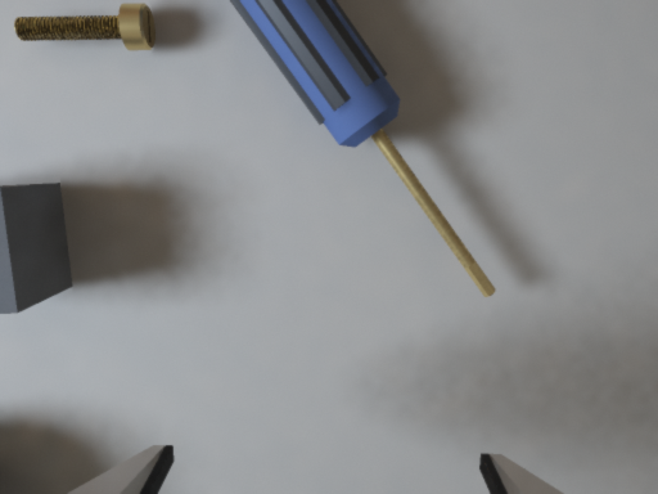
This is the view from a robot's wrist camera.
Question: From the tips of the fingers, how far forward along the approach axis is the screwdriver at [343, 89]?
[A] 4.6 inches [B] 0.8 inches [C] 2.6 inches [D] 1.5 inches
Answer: B

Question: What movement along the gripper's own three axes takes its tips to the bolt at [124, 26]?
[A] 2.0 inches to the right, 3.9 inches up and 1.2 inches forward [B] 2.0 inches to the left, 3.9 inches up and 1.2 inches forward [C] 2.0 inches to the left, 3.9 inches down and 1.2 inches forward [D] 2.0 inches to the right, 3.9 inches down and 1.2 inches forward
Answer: B

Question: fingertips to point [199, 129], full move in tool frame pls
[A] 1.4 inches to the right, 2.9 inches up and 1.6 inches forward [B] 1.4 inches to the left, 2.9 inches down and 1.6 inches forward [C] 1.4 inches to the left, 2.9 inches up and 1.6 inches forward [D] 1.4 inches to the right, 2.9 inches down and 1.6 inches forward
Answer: C

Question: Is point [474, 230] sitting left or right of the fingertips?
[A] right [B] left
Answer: A

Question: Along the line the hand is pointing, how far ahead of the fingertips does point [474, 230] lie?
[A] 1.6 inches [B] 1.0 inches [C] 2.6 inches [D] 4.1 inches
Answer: A

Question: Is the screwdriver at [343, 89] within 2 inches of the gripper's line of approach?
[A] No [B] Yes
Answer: A

